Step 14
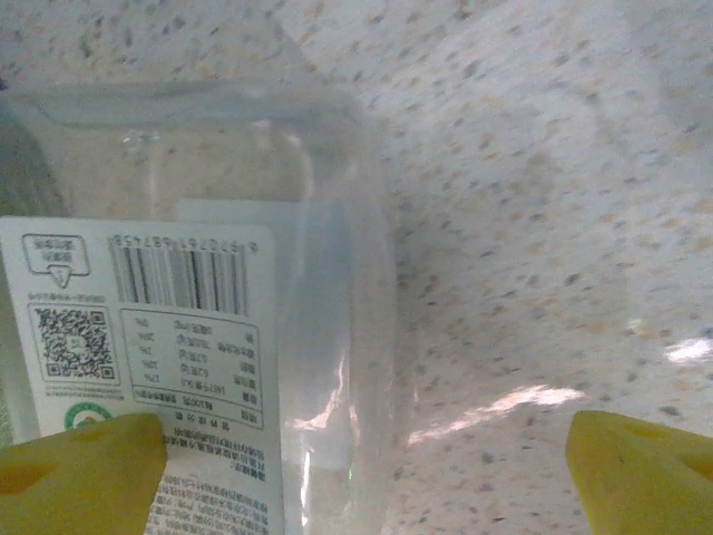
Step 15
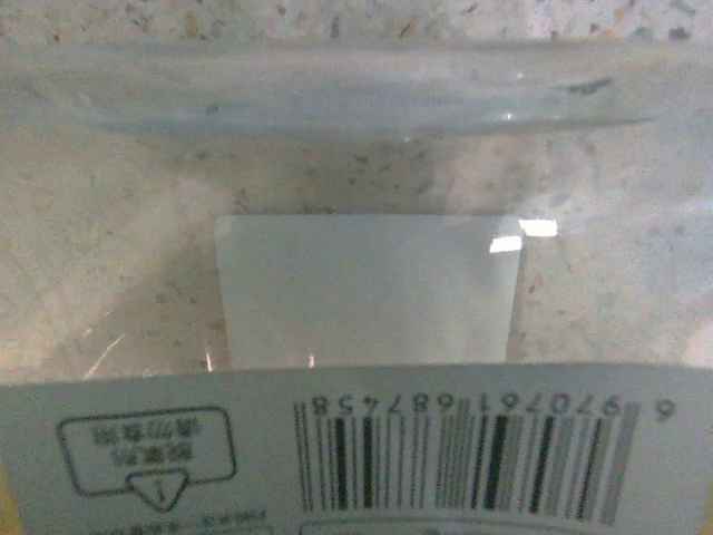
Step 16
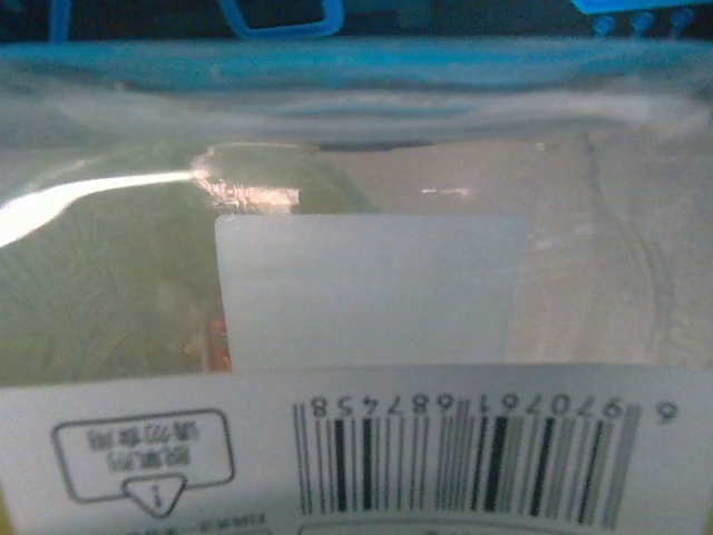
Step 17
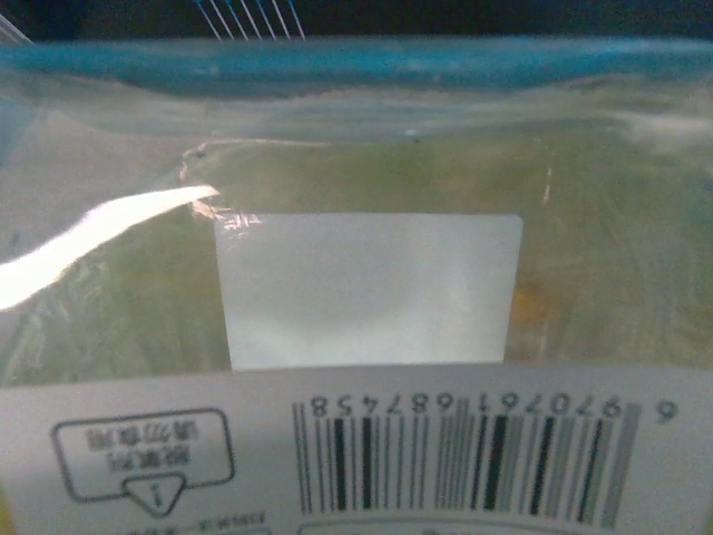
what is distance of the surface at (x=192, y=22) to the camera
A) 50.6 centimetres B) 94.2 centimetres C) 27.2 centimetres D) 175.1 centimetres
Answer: A)
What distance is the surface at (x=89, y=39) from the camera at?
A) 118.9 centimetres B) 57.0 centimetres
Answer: B)
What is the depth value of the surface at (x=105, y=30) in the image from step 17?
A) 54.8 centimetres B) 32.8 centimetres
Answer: A)
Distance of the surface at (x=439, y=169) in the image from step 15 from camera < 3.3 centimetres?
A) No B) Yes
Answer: A)
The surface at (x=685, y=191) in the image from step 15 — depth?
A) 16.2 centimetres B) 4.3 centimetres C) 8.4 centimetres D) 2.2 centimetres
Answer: C)
